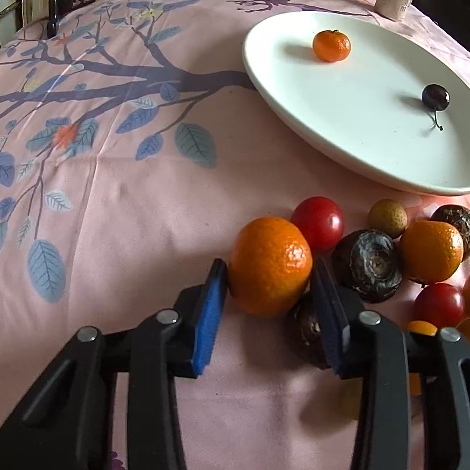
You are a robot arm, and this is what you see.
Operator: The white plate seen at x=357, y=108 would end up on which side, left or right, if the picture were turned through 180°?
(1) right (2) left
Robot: 2
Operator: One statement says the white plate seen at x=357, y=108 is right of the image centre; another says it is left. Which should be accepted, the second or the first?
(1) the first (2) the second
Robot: 1
